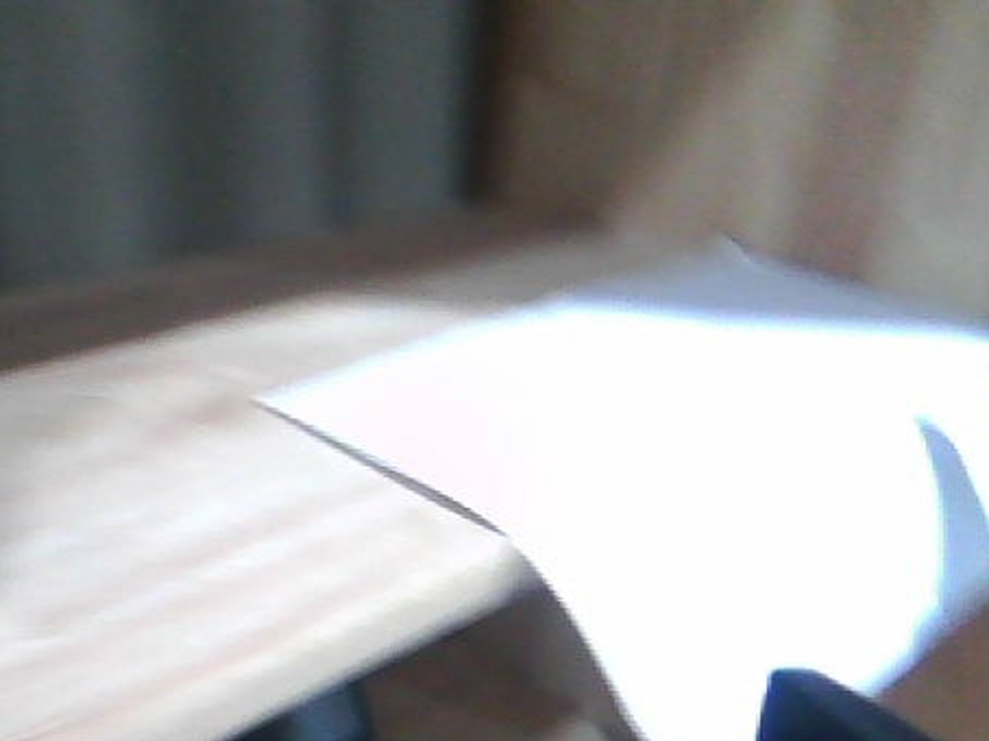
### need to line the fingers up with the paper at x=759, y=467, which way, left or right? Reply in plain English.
The answer is right.

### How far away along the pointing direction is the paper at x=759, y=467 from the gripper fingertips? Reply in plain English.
Something like 0.223 metres.

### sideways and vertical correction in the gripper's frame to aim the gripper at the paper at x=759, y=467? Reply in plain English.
It's 0.132 metres to the right and 0.058 metres down.

